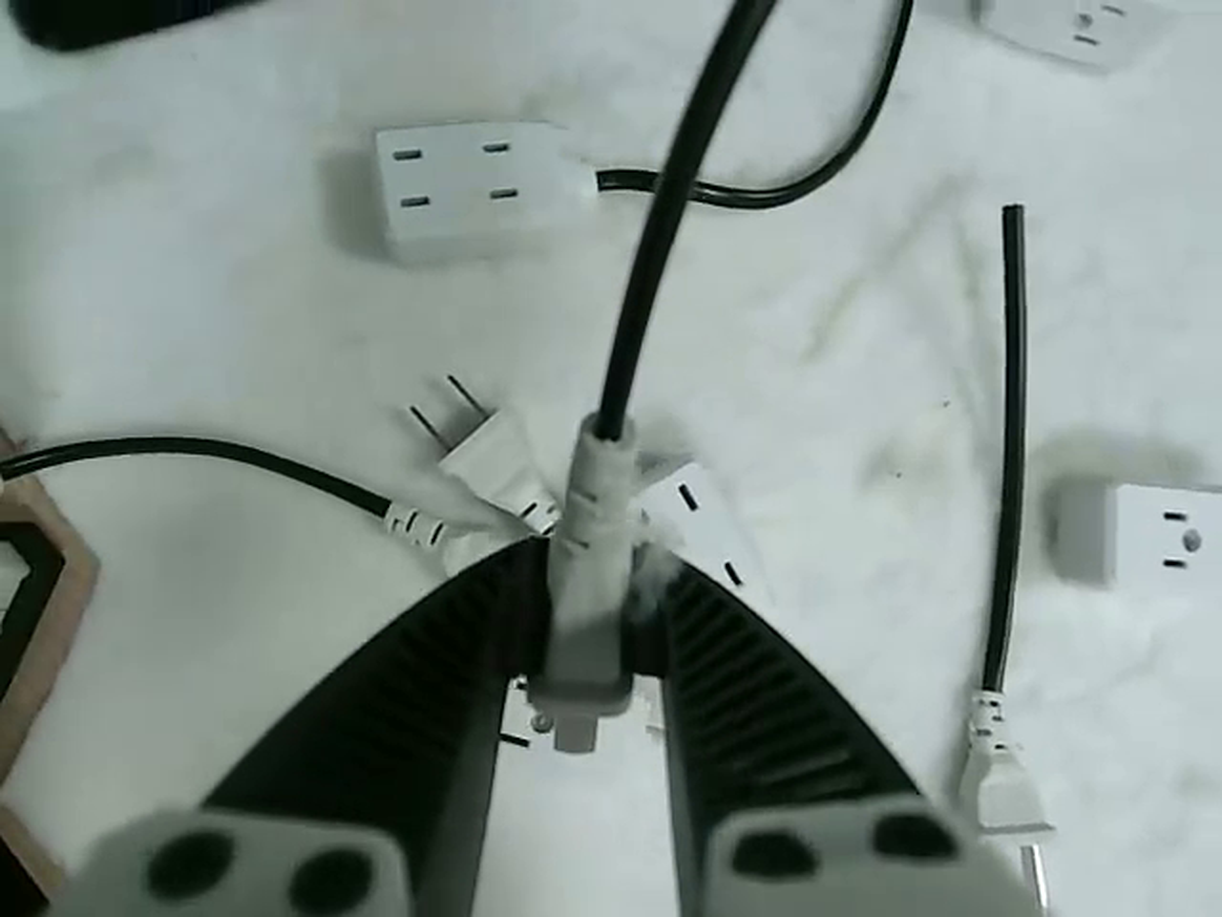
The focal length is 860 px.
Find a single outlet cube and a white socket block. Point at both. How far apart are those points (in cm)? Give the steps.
Single outlet cube: pixel (1142, 532), depth: about 21.7 cm
White socket block: pixel (703, 520), depth: about 20.7 cm
Offset in the image plane: about 11.1 cm
Depth offset = 21.7 - 20.7 = 1.0 cm
Total distance = sqrt(offset in the image plane^2 + depth offset^2) = sqrt(11.1^2 + 1.0^2) = 11.1 cm
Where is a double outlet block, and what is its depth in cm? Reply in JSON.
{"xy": [478, 188], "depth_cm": 22.4}
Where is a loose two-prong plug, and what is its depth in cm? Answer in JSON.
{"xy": [474, 455], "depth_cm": 21.1}
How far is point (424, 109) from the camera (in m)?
0.230
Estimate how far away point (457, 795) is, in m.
0.088
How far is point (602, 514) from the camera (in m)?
0.120
